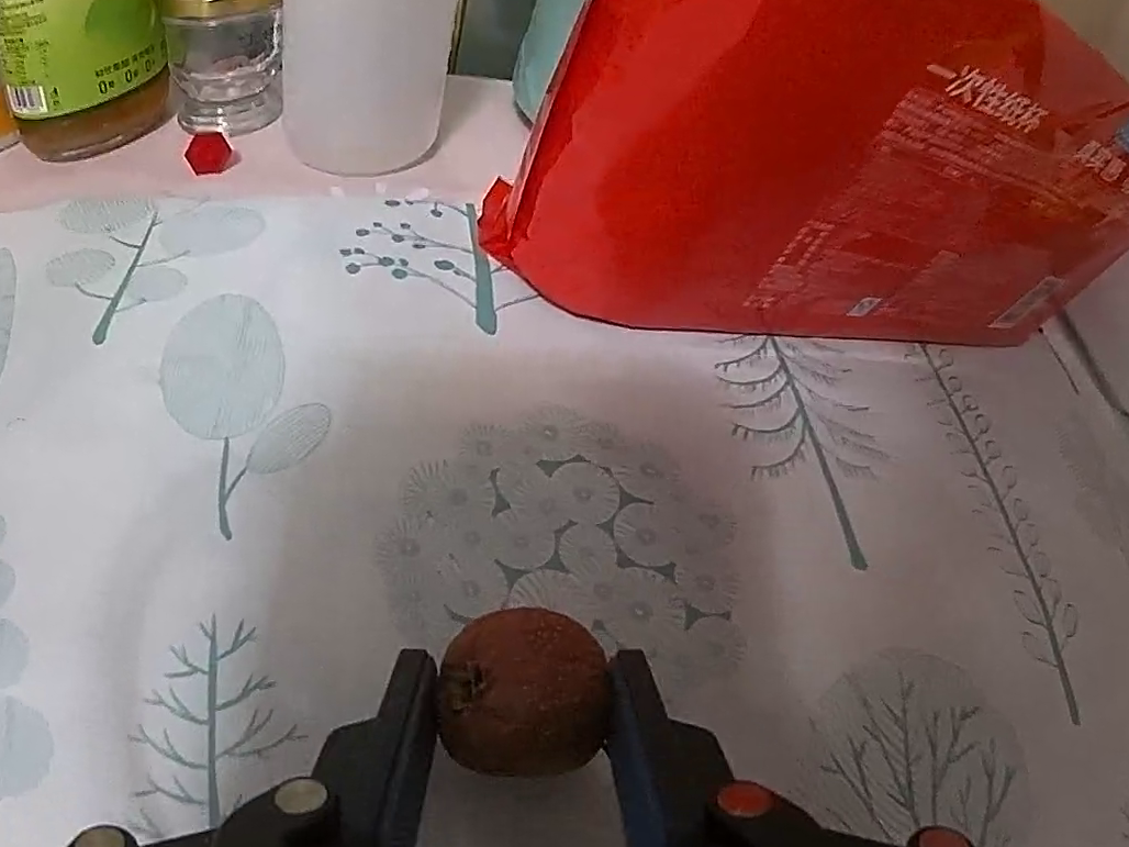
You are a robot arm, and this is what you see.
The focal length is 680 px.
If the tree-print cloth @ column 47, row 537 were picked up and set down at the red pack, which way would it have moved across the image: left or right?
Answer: right
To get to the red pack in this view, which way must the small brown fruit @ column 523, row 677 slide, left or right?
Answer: right
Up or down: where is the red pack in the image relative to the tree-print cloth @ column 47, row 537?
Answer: up
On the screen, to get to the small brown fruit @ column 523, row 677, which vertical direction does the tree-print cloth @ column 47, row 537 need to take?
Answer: down
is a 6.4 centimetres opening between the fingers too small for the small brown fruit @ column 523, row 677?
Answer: no
